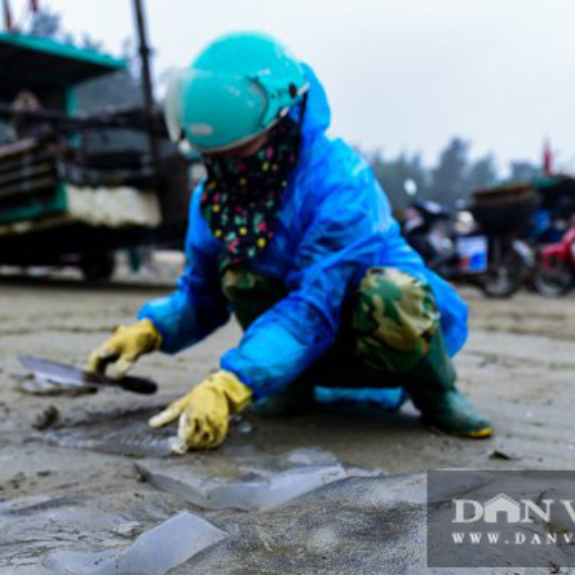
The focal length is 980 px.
Q1. Let me know the depth of the green helmet at [233, 91].
a. 3.58 m
b. 7.12 m
c. 1.81 m
A1. c

Q2. From the camera, how far is the yellow rubber glove at [205, 412]?
a. 3.46 m
b. 1.77 m
A2. b

Q3. Could you check which is nearer to the camera, the point at [373, 336] or the point at [176, 552]?
a. the point at [176, 552]
b. the point at [373, 336]
A3. a

Q4. What depth does the camera see the point at [335, 190] at?
a. 0.96 m
b. 1.36 m
c. 1.91 m
A4. c

